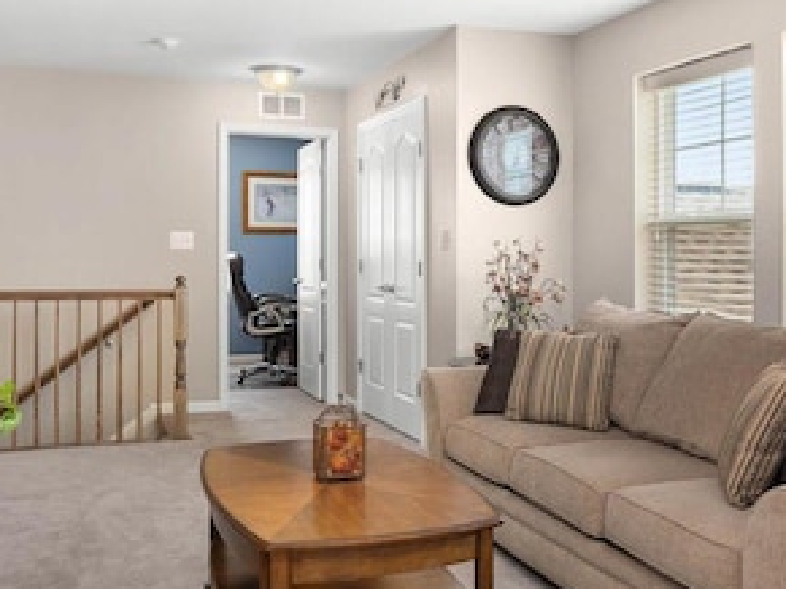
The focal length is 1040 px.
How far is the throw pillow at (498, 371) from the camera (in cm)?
439.1
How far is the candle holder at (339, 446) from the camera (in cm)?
294.1
